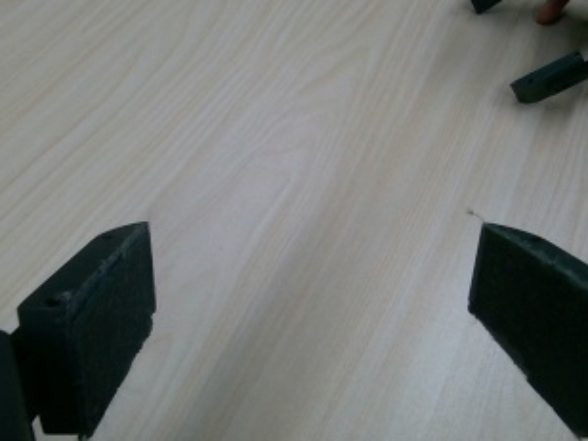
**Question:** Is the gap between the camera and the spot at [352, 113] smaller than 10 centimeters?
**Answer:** No.

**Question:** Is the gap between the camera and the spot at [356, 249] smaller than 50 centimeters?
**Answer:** Yes.

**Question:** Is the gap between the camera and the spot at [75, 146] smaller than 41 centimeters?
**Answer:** Yes.

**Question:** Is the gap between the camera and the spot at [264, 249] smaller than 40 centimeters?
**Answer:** Yes.

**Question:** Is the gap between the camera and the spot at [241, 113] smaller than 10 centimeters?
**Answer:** No.

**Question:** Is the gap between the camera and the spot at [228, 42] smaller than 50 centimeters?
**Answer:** Yes.

